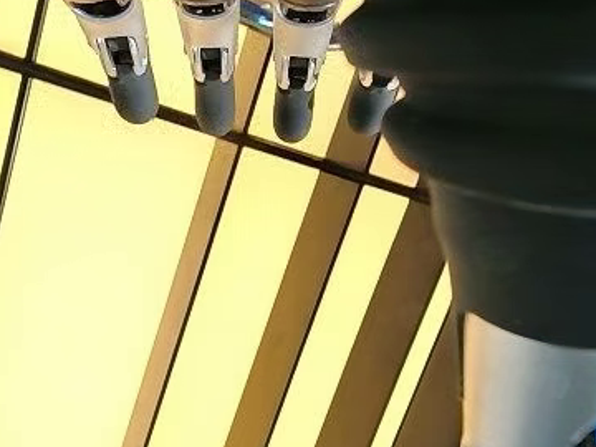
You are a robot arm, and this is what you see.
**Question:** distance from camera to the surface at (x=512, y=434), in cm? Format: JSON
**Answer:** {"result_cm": 8.3}

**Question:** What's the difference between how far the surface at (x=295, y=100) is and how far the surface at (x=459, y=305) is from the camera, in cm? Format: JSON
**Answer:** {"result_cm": 10.1}

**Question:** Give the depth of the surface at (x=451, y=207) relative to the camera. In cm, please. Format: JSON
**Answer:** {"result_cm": 7.6}

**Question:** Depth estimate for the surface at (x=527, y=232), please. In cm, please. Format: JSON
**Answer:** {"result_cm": 7.0}

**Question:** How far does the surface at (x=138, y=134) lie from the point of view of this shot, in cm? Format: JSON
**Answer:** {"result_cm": 115.4}

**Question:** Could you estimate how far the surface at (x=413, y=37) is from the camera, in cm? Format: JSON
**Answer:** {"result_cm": 6.7}

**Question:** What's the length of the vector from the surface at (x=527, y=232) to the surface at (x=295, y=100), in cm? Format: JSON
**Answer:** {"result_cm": 12.8}

